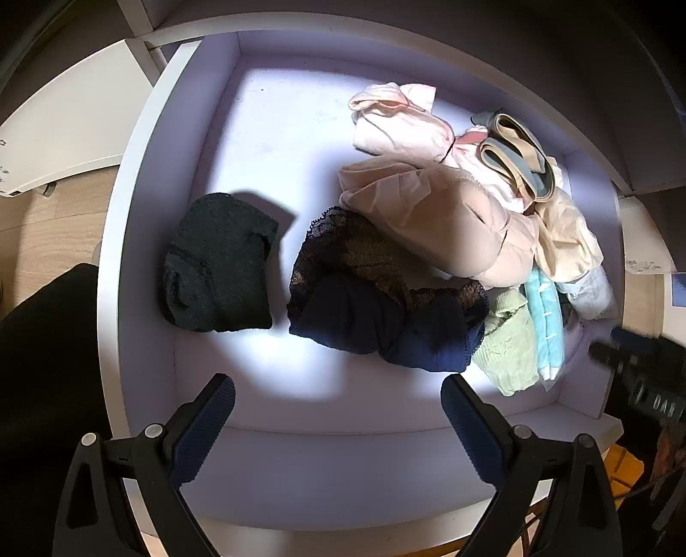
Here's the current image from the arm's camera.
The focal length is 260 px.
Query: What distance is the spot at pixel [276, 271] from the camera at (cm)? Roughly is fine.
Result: 24 cm
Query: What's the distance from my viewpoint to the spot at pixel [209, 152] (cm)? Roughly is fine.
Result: 22 cm
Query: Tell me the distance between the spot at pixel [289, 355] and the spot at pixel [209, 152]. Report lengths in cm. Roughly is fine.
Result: 23 cm
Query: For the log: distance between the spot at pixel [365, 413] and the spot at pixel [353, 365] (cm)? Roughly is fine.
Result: 6 cm
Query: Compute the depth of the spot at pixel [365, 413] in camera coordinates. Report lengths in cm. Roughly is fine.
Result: 26 cm
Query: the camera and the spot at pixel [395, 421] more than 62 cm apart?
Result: No
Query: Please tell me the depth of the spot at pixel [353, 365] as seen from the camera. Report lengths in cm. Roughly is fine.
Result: 26 cm
